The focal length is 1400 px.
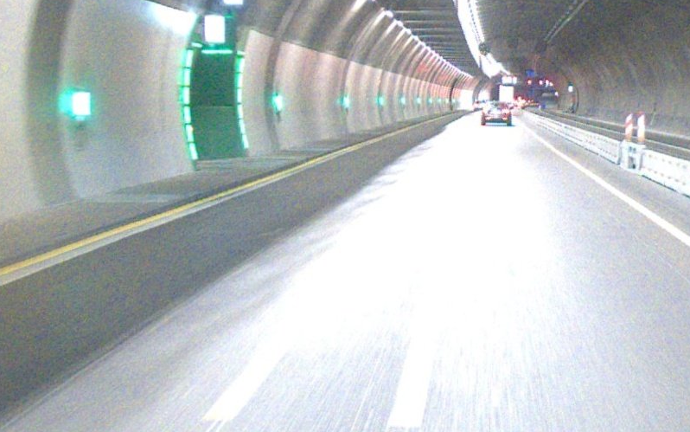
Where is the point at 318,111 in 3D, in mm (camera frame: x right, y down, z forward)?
(-927, -3575, 50514)

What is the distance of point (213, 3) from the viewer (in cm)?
2907

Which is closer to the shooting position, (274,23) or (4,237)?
(4,237)

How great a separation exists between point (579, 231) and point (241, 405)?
31.3ft

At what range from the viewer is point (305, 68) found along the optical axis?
46313 millimetres

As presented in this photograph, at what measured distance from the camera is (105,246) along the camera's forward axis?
14588mm

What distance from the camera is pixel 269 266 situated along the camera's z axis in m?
12.7

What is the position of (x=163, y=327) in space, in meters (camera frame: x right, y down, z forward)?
(-1.17, 0.69, 9.48)

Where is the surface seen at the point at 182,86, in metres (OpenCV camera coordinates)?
(-3.18, -2.45, 28.06)

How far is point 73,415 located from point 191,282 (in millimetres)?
4775

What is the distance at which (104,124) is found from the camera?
22356 millimetres

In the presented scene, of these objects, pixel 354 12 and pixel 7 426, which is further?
pixel 354 12

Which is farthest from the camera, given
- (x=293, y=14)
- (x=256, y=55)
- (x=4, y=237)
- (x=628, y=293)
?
(x=293, y=14)

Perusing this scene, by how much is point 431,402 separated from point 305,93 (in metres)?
40.3

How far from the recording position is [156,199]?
20233mm

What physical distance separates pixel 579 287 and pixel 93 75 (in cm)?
1224

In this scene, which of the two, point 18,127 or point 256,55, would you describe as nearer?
point 18,127

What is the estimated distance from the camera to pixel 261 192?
23.0 meters

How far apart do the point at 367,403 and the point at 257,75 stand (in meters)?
30.3

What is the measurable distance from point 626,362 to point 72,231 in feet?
28.6

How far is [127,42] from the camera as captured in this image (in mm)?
23579

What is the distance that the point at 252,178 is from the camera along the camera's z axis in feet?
85.4

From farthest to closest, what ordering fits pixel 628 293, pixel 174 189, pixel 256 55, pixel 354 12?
pixel 354 12 → pixel 256 55 → pixel 174 189 → pixel 628 293
